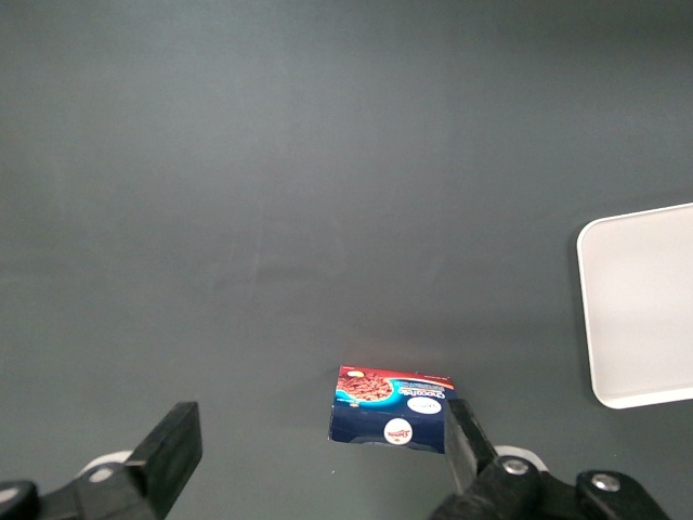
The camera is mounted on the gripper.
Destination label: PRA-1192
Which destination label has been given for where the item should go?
The destination label given is PRA-1192.
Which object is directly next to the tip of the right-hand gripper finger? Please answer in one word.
Box
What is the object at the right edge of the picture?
It is a shallow, pale tray with rounded corners and a raised rim.
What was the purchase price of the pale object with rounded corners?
The photo does not show its purchase price, so I cannot tell.
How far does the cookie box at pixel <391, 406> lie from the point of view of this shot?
49.5 centimetres.
